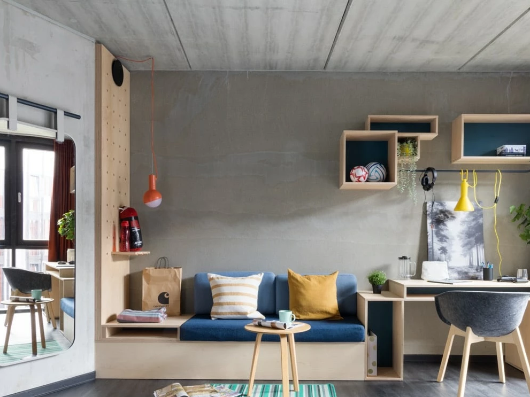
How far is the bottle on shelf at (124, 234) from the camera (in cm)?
405.1
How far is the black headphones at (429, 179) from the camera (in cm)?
430.9
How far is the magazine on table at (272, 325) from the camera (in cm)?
322.8
